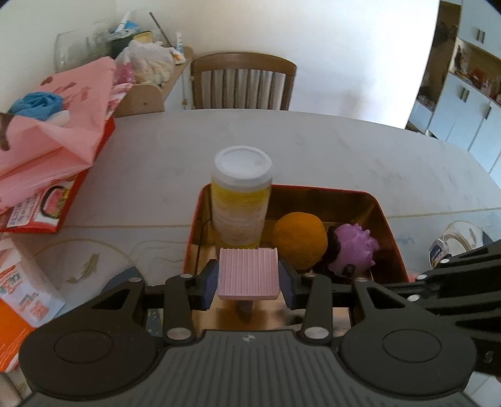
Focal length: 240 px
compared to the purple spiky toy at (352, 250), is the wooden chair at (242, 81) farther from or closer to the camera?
farther
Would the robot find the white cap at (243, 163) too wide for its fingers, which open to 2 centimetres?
yes
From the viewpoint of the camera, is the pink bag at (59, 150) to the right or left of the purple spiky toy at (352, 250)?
left
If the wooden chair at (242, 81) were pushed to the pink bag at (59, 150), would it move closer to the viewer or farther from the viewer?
closer
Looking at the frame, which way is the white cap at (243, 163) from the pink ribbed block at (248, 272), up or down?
up
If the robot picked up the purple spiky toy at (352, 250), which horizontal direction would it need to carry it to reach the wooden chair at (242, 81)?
left
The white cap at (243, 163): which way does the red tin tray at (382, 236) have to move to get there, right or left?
left
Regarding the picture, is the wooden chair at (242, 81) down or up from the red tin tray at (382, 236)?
up
